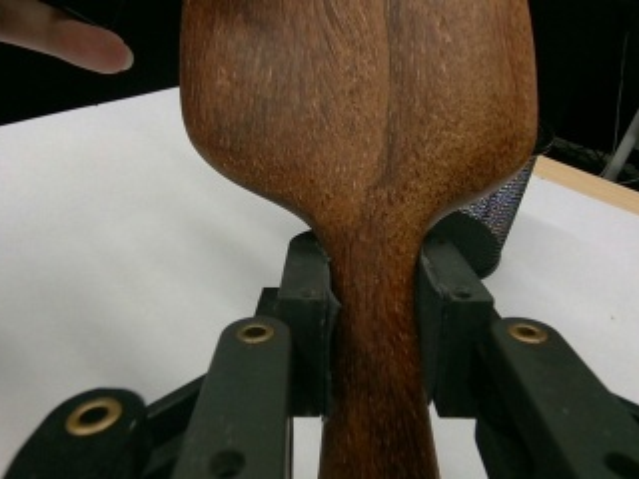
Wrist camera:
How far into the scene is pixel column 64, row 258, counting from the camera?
11.2 inches.
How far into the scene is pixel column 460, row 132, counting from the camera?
2.9 inches.
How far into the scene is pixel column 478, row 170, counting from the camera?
3.0 inches.
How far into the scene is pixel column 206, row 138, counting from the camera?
2.9 inches.
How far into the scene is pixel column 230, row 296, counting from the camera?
10.5 inches.
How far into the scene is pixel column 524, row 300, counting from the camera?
10.9 inches.
